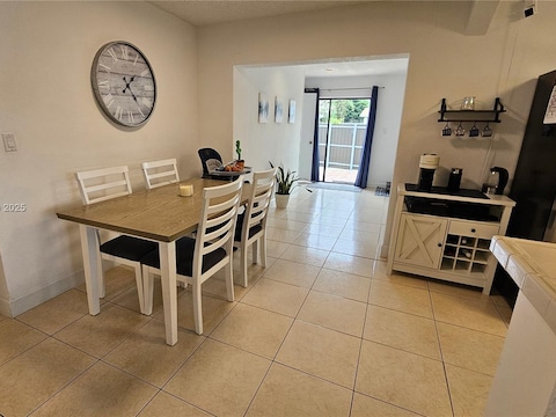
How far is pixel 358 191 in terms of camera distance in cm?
643

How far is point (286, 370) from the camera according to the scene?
170 cm

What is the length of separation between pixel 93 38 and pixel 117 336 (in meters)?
2.22

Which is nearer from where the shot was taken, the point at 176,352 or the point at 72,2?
the point at 176,352

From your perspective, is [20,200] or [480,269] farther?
[480,269]

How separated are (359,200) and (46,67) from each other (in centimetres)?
482

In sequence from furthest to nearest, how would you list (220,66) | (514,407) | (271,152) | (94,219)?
1. (271,152)
2. (220,66)
3. (94,219)
4. (514,407)

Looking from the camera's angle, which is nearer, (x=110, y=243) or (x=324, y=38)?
(x=110, y=243)

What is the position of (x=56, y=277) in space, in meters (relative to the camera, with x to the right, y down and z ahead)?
(-1.71, 0.53, 2.20)

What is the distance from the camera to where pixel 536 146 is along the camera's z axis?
8.13 feet

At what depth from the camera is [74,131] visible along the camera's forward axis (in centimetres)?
220

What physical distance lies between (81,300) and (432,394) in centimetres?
233

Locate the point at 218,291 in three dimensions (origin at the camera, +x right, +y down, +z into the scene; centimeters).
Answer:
(-49, 66, 242)

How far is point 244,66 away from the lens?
11.5 feet

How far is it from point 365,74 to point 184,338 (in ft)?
20.6

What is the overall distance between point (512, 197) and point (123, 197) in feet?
10.4

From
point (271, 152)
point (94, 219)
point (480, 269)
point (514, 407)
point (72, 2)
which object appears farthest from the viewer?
point (271, 152)

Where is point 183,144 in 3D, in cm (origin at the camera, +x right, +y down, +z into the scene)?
(-113, -76, 352)

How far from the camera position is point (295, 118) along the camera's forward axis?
6.27 m

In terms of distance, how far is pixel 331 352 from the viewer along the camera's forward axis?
1.86 meters

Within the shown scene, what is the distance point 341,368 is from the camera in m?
1.74

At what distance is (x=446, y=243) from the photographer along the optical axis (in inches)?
106

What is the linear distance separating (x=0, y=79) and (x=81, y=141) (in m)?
0.63
